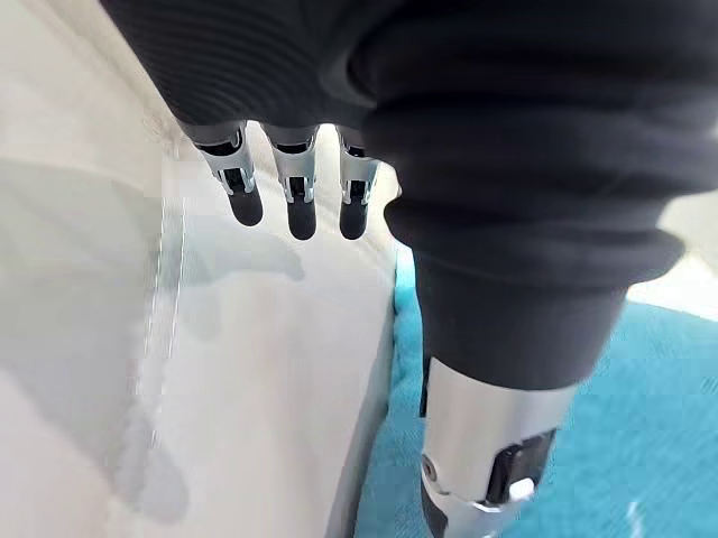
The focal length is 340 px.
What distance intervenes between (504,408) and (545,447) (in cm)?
2.1

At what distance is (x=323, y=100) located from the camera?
7.9 centimetres

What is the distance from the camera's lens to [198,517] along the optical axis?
0.12 meters

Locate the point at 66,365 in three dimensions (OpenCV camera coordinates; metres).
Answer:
(-0.094, 0.027, 0.105)

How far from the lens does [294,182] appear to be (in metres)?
0.15

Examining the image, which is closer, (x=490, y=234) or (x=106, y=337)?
(x=490, y=234)

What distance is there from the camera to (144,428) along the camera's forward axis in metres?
0.12

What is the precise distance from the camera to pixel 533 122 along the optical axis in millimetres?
47

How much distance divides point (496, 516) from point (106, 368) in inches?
4.92

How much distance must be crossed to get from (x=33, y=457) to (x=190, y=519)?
5.4 centimetres

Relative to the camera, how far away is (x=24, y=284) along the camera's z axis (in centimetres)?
10.1

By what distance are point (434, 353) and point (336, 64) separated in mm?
59

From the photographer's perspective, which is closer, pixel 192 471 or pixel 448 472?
pixel 448 472

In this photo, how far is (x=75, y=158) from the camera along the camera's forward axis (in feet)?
0.40

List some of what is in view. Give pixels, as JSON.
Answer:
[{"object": "teal cushion", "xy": [595, 448]}]

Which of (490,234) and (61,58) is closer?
(490,234)

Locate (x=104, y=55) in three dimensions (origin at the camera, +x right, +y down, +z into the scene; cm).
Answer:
(-10.7, -9.1, 13.7)

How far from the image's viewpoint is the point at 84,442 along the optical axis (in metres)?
0.10
